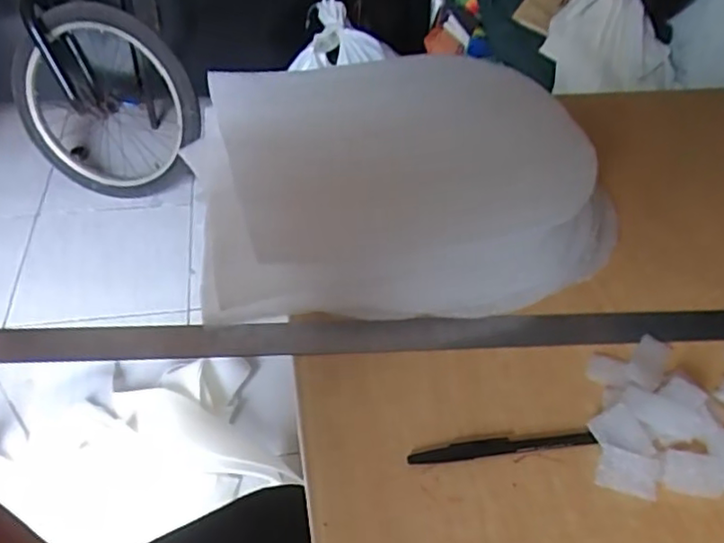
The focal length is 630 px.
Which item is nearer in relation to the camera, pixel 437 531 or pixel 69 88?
pixel 437 531

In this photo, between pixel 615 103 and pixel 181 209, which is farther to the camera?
pixel 181 209

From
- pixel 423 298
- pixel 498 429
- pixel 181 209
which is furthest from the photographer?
pixel 181 209

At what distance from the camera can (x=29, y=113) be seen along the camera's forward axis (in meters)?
1.65

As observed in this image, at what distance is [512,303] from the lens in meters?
0.47

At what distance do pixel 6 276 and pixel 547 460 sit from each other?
4.839 ft

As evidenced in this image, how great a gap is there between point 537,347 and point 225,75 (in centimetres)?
37.8

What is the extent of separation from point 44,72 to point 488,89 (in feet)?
4.48

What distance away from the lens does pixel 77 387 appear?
133.3cm

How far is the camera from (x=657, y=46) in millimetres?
1205

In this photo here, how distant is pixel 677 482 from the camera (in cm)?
37.6

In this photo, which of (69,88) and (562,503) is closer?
(562,503)

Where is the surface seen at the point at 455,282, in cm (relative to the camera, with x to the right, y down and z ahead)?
(6.8, 0.8, 45.7)

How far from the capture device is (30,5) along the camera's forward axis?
4.841 feet

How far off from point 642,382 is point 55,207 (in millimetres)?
1634

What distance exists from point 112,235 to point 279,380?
695mm

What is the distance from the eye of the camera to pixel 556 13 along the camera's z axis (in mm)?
1252

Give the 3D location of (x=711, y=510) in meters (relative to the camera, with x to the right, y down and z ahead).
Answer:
(0.205, 0.139, 0.367)

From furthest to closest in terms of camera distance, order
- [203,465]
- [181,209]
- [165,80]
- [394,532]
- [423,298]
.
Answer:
[181,209]
[165,80]
[203,465]
[423,298]
[394,532]

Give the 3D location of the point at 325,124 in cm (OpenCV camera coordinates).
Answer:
(-3.4, -13.6, 58.0)

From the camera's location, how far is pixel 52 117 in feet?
5.49

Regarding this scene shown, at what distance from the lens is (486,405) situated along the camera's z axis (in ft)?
1.37

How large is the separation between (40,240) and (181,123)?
1.639 ft
